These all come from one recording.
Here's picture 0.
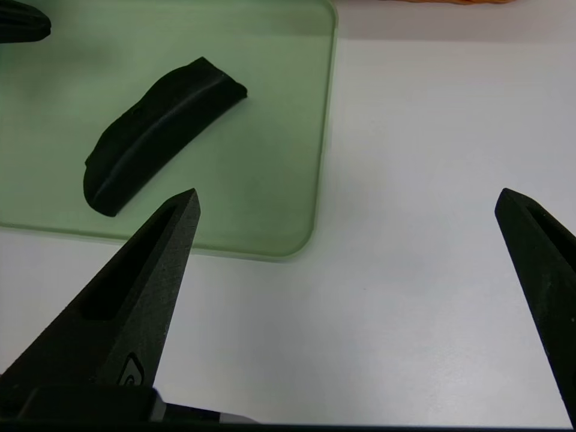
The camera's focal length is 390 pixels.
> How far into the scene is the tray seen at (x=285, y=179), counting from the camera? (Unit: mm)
About 376 mm
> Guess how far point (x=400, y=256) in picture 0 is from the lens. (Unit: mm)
About 346 mm
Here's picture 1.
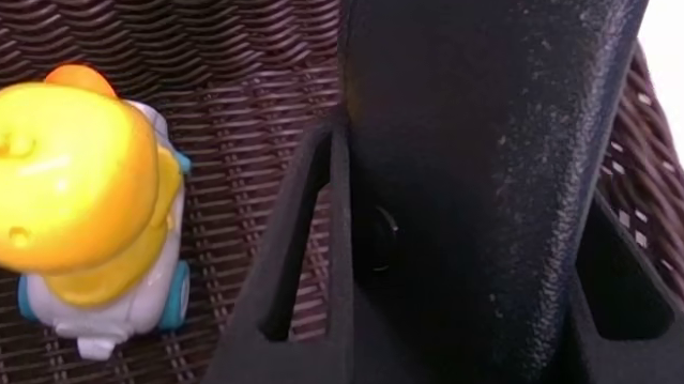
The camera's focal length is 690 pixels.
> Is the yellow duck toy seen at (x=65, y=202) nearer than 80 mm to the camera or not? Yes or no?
No
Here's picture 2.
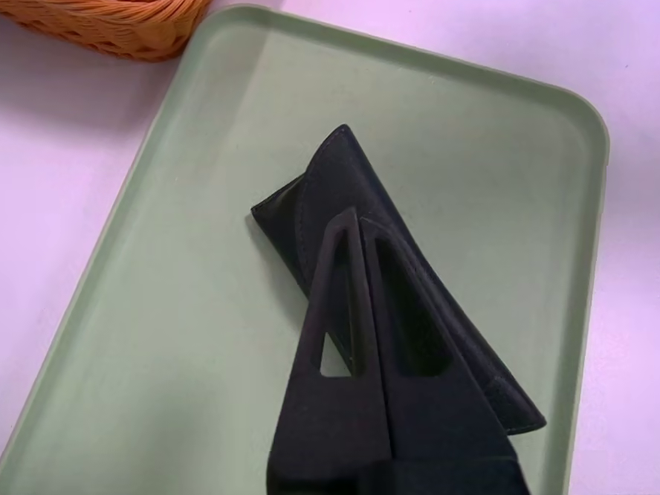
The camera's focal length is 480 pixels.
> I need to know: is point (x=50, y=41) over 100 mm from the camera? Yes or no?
Yes
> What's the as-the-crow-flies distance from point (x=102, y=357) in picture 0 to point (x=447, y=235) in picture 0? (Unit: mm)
About 321 mm
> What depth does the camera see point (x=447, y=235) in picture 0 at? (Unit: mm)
About 342 mm
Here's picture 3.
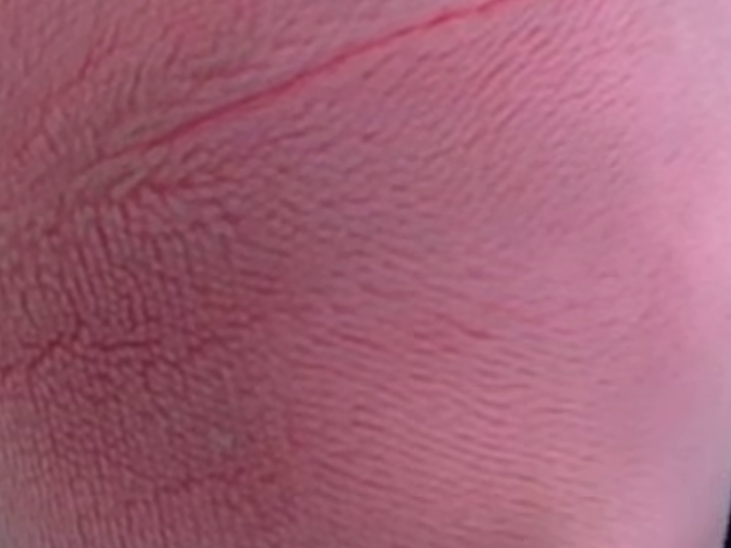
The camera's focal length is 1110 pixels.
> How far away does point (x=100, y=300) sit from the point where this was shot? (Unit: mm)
About 67 mm
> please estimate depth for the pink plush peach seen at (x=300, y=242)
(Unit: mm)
About 66 mm
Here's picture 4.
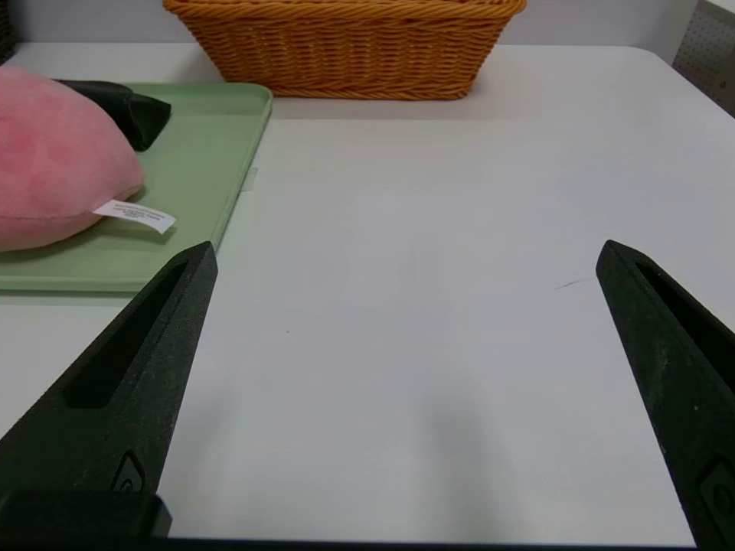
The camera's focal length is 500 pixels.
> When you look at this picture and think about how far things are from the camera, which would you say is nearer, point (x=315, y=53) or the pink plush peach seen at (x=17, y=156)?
The pink plush peach seen at (x=17, y=156)
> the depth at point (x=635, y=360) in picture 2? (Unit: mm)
About 270 mm
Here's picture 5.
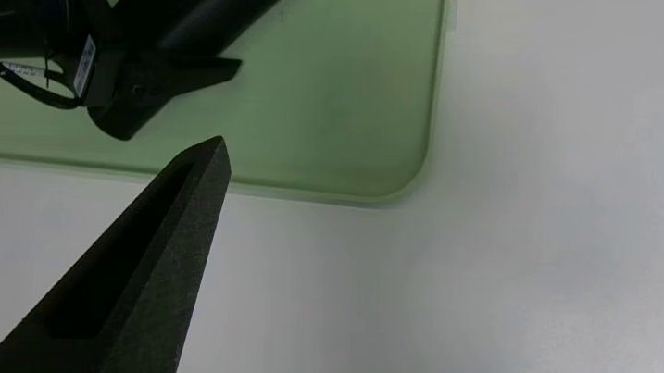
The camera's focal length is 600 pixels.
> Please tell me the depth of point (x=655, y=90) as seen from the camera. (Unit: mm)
About 324 mm
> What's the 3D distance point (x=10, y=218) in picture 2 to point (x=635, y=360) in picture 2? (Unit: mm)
About 367 mm
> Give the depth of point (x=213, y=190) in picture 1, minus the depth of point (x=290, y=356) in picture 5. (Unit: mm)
-76 mm
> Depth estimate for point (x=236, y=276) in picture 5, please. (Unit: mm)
About 381 mm
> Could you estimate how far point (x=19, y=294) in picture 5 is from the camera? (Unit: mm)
About 423 mm
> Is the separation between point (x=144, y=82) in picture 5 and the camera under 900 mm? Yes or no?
Yes
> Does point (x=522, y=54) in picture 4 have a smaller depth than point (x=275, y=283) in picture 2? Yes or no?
No
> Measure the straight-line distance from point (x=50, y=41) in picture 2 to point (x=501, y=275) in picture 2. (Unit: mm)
About 322 mm
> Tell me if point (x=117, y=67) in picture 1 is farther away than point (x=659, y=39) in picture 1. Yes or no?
No
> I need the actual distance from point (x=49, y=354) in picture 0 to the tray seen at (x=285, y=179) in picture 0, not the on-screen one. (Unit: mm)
About 309 mm
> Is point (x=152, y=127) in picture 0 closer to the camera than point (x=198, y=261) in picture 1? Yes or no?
No
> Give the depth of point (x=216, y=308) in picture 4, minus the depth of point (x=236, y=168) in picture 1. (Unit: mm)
-40 mm
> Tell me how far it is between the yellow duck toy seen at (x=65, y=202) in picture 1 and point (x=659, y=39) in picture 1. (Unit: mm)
About 289 mm
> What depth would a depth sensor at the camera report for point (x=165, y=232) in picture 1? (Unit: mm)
About 235 mm
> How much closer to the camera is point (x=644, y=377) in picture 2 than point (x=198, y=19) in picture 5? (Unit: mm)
102 mm
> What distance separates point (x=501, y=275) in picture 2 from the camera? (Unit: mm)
About 278 mm
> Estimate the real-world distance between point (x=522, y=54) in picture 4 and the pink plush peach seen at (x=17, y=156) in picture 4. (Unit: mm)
About 487 mm
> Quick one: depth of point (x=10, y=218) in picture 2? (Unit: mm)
About 273 mm
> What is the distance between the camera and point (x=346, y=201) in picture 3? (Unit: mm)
About 66 mm
